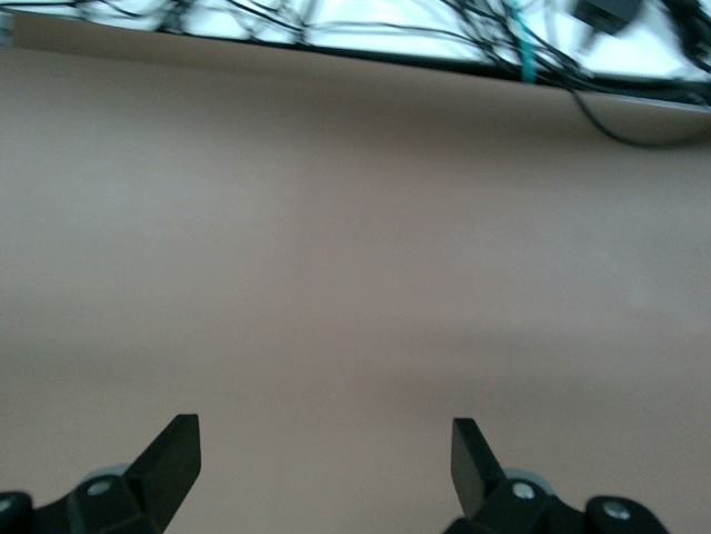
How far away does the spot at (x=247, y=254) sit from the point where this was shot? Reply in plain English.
The camera sees the spot at (x=247, y=254) at a depth of 56.7 centimetres.
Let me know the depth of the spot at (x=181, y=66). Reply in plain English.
By my estimate, the spot at (x=181, y=66) is 55.6 centimetres from the camera.
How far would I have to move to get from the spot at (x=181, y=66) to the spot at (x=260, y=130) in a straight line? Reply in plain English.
The spot at (x=181, y=66) and the spot at (x=260, y=130) are 13.1 centimetres apart.
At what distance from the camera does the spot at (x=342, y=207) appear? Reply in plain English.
The spot at (x=342, y=207) sits 57.2 centimetres from the camera.
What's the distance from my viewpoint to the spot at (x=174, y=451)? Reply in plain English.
The spot at (x=174, y=451) lies at roughly 12.9 centimetres from the camera.
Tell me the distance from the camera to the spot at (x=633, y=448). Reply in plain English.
Seen from the camera, the spot at (x=633, y=448) lies at a depth of 60.7 centimetres.
